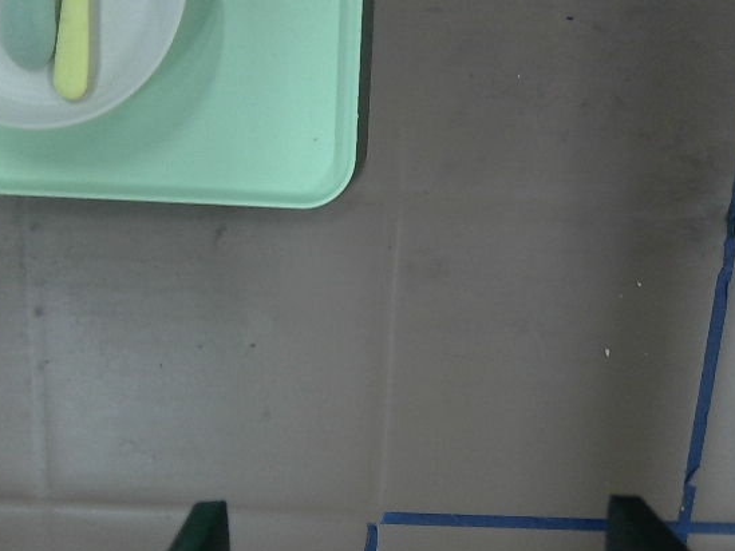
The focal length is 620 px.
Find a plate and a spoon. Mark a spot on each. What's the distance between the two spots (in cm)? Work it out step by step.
Plate: at (138, 14), depth ≈ 39.3 cm
Spoon: at (27, 11), depth ≈ 38.4 cm
Offset across the image ≈ 6.6 cm
Depth offset = 39.3 - 38.4 = 0.9 cm
Distance = √(offset across the image² + depth offset²) = √(6.6² + 0.9²) = 6.7 cm
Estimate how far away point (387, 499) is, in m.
0.460
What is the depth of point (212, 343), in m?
0.435
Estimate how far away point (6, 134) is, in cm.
40.3
